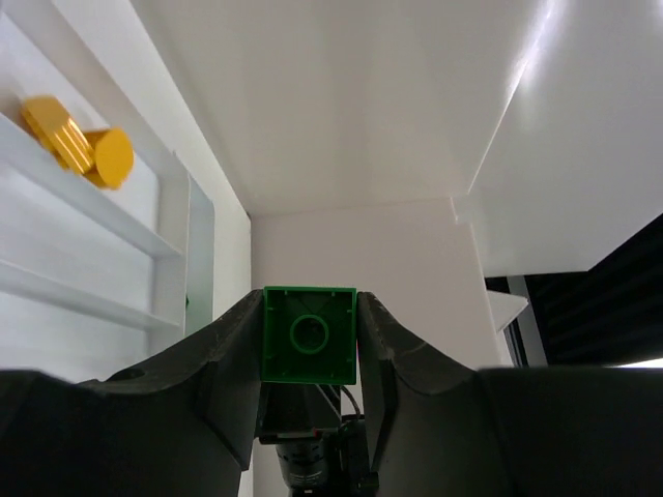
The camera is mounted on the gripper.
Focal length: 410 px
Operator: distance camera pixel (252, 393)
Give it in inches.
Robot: 4.4
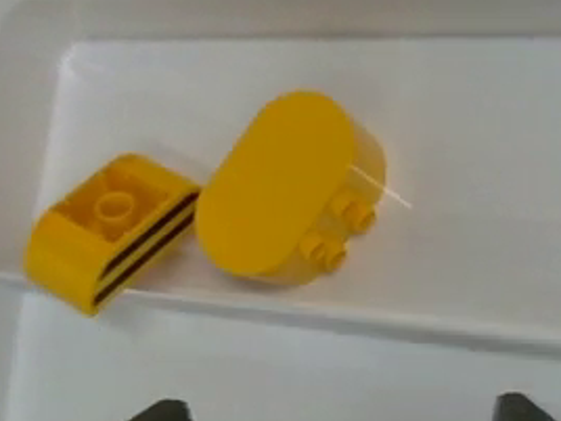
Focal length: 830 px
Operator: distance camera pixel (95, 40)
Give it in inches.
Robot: 13.5
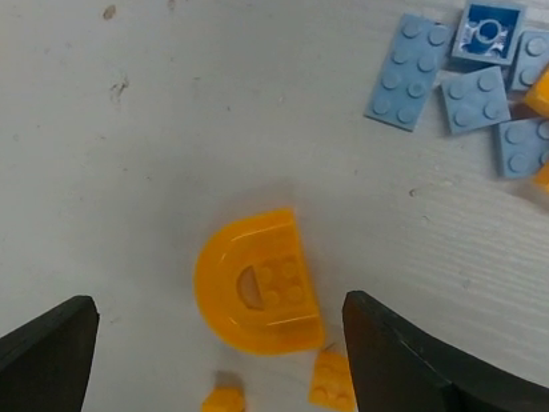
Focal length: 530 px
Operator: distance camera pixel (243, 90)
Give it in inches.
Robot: 7.1
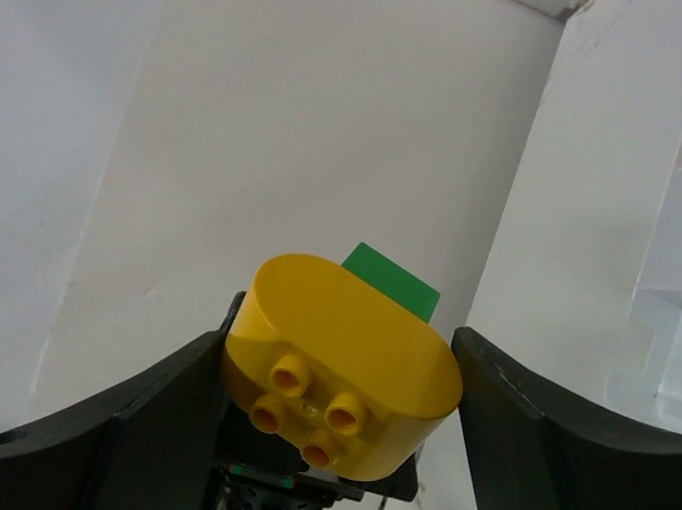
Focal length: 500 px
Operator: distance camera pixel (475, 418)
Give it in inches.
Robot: 4.5
